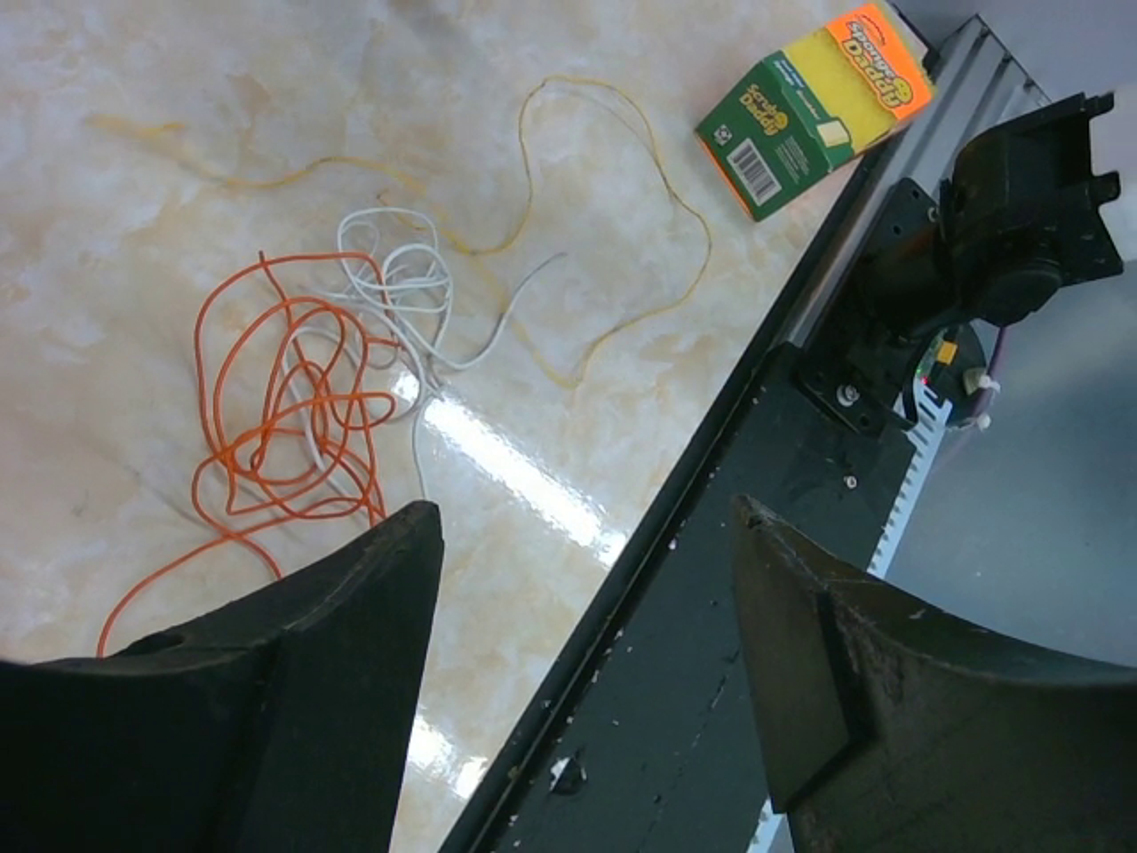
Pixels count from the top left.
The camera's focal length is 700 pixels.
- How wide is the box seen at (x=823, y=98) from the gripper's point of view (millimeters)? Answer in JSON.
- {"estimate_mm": 70}
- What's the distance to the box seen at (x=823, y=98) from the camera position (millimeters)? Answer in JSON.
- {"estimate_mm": 379}
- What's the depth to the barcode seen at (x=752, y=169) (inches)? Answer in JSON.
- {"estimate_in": 16}
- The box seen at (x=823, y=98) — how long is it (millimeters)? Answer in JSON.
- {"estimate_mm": 138}
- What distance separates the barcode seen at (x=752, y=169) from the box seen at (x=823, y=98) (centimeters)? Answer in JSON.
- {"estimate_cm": 5}
